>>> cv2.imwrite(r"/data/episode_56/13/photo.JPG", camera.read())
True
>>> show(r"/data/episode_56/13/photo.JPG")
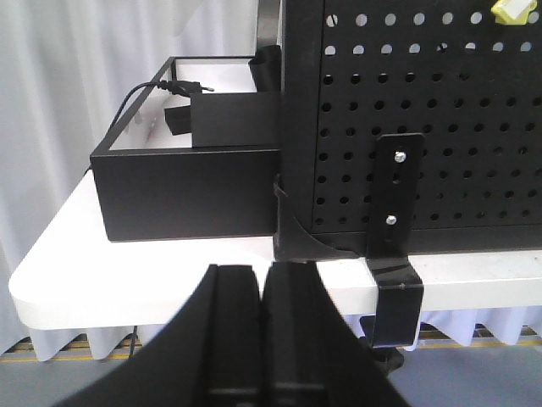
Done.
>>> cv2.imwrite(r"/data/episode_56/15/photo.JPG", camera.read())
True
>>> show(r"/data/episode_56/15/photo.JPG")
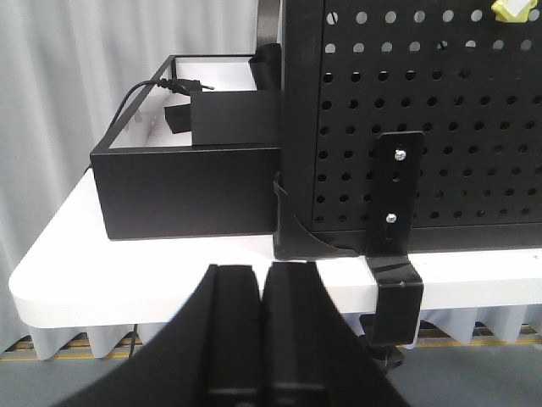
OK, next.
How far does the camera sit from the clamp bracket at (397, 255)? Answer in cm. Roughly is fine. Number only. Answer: 29
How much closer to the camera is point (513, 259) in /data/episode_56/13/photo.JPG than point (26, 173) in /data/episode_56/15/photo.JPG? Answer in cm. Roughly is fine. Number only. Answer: 74
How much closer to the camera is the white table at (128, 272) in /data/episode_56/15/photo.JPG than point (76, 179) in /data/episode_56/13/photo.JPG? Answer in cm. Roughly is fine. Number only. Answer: 75
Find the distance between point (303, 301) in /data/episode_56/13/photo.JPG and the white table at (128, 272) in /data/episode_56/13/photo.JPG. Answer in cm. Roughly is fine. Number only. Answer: 23
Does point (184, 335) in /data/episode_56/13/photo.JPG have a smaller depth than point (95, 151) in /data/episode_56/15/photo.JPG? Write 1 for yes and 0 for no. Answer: 1
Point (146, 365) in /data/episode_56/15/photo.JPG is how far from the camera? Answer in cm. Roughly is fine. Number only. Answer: 7
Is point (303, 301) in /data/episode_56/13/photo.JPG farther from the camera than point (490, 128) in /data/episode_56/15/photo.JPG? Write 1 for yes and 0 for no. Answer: 0
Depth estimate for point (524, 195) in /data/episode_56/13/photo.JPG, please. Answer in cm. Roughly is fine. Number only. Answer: 28
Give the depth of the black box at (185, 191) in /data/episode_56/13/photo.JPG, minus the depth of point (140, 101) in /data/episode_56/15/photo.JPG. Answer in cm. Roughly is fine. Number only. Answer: -13
